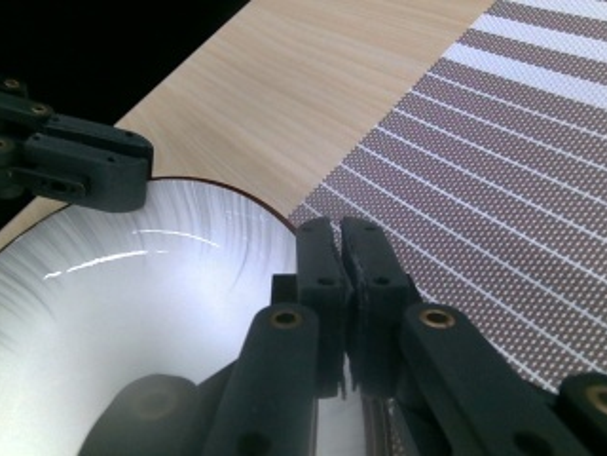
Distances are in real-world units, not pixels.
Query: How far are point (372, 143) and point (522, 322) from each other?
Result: 9.9 cm
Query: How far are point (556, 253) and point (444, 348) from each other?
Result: 10.1 cm
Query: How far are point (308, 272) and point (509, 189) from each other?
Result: 11.1 cm
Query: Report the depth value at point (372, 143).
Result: 19.3 cm
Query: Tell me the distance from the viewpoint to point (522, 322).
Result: 13.4 cm
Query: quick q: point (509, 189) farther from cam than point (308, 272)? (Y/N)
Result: Y
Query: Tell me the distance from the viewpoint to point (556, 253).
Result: 14.1 cm
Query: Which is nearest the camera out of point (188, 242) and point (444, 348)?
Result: point (444, 348)
